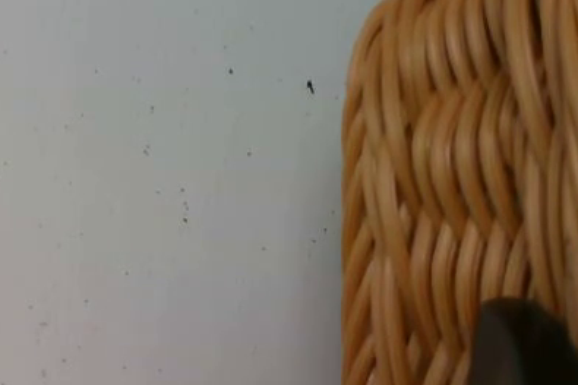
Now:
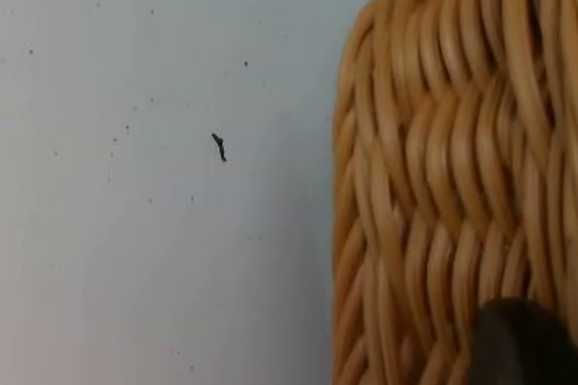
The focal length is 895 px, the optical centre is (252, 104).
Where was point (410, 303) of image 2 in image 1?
moved
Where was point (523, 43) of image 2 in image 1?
moved
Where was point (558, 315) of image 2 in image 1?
on the gripper
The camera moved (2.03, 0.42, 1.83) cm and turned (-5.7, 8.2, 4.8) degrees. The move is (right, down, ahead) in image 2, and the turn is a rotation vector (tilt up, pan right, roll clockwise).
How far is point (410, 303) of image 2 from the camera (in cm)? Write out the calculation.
Match in image 1: it moved, so can't triangulate
Depth by eye ≈ 14.7 cm
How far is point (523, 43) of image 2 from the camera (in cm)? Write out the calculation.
Match in image 1: it moved, so can't triangulate
Depth by eye ≈ 12.9 cm
